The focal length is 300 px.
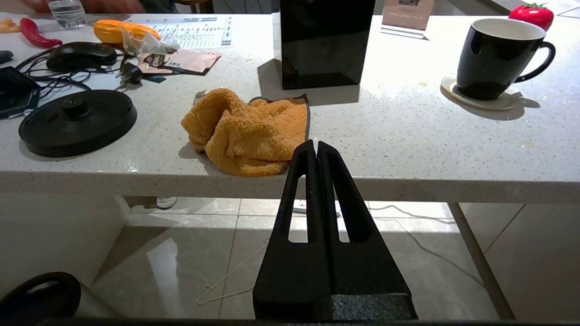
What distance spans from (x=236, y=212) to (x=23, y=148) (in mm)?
943

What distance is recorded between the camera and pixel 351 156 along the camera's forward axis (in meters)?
0.349

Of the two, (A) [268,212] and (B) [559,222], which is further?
(A) [268,212]

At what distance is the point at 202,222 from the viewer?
121.2 centimetres

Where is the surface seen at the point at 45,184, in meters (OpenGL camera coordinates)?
(-0.261, -0.020, -0.309)

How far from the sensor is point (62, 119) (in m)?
0.336

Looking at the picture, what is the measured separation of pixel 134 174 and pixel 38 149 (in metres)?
0.112

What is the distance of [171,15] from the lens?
765 millimetres

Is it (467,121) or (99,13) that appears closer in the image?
(467,121)

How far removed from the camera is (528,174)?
12.89 inches

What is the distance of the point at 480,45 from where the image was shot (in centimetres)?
40.2

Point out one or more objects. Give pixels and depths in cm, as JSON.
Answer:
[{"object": "small coaster", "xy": [480, 101], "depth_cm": 43.9}]

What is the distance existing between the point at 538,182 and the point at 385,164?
0.539ft

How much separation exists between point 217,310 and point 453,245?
34.42 inches

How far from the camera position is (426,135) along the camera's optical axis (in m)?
0.383

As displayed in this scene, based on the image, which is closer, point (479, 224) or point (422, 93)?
point (422, 93)

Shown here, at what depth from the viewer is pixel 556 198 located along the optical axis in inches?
13.21

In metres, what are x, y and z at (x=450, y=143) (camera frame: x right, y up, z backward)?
(0.198, 0.029, -0.369)
